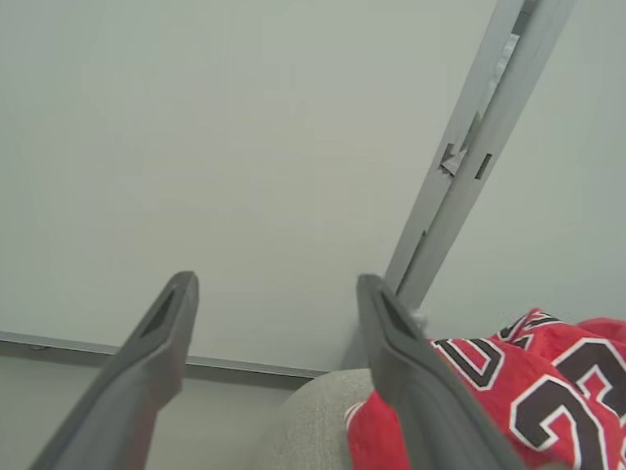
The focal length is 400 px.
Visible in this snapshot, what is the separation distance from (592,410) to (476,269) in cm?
44.0

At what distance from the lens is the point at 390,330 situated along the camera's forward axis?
89 mm

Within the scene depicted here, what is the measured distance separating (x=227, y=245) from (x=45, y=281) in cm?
28.2

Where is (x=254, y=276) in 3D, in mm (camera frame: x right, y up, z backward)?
(-87, -62, -593)

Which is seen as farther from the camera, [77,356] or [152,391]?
[77,356]

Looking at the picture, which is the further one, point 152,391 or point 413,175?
point 413,175

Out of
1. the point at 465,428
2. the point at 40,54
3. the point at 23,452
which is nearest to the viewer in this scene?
the point at 465,428

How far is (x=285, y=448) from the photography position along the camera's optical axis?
1.051 ft

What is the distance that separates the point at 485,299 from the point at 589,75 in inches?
13.14

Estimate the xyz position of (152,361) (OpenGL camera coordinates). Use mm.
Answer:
(-32, -26, -76)

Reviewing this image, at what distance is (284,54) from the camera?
0.46m

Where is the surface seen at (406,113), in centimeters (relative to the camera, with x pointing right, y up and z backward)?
(11.4, 14.9, -51.5)

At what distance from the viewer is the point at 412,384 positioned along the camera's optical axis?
7.9cm

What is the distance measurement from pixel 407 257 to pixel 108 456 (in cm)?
58.4

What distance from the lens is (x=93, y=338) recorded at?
0.61 metres

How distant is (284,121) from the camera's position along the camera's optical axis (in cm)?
49.4

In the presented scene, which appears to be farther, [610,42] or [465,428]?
[610,42]

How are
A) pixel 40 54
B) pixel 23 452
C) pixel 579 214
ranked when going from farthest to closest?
pixel 579 214 → pixel 23 452 → pixel 40 54

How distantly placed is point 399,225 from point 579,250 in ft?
0.93

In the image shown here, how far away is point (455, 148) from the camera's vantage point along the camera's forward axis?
1.796 ft

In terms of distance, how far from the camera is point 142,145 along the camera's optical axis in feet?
1.58

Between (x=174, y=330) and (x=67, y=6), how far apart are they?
47.2 centimetres

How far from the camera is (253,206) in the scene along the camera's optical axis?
0.54 metres
